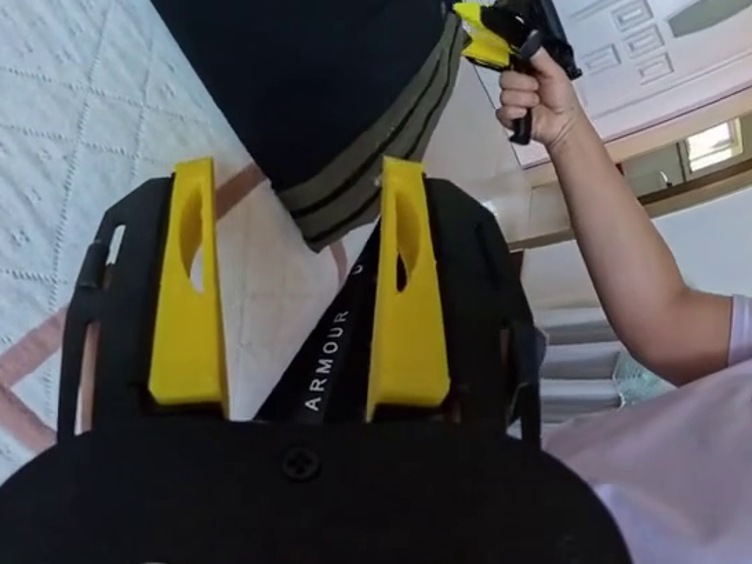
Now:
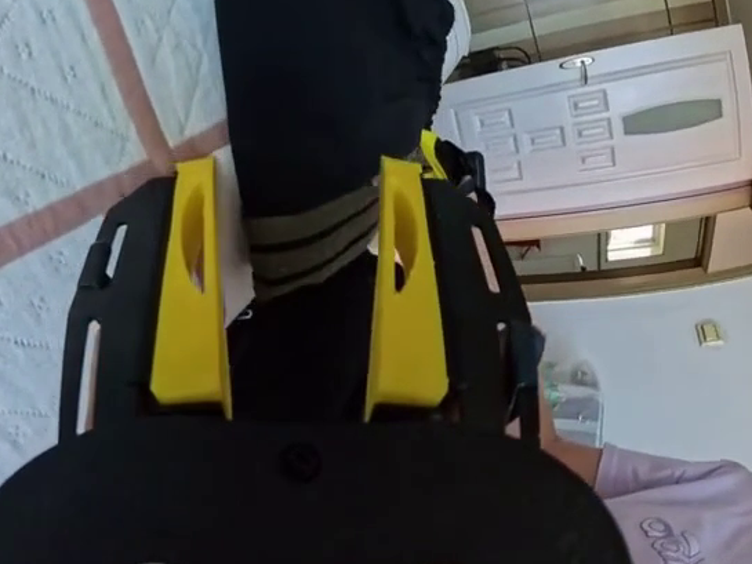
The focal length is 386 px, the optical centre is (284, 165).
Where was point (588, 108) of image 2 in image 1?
[633, 19]
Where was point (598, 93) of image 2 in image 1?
[638, 1]
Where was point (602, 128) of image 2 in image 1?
[651, 36]
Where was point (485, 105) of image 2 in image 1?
hidden
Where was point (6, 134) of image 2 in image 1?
[171, 152]
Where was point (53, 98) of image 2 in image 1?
[194, 121]
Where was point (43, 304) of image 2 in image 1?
[221, 266]
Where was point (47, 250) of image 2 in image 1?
[217, 226]
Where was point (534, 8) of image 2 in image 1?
out of view
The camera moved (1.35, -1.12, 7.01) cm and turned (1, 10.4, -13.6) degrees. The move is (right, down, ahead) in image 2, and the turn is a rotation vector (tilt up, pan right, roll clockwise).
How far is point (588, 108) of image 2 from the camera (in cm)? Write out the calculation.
In image 1: (633, 19)
Lens distortion: too large to triangulate
Depth by eye: about 219.2 cm
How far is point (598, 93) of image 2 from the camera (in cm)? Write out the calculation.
In image 1: (638, 1)
Lens distortion: too large to triangulate
Depth by eye: about 212.5 cm
